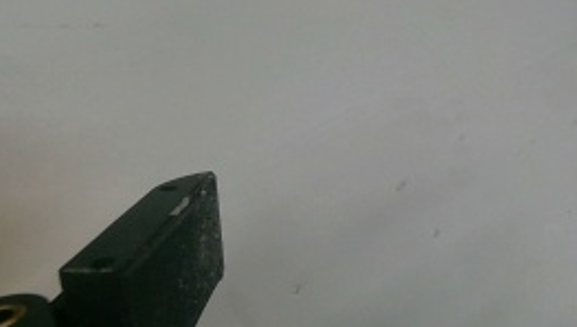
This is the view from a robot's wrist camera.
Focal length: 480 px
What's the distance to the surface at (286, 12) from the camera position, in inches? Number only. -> 9.2
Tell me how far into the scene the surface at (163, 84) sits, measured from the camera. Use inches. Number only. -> 8.0
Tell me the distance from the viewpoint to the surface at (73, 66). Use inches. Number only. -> 8.3
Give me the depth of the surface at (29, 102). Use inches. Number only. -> 7.8
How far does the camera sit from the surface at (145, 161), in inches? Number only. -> 7.1
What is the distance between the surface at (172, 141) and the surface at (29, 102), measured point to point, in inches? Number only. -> 2.3
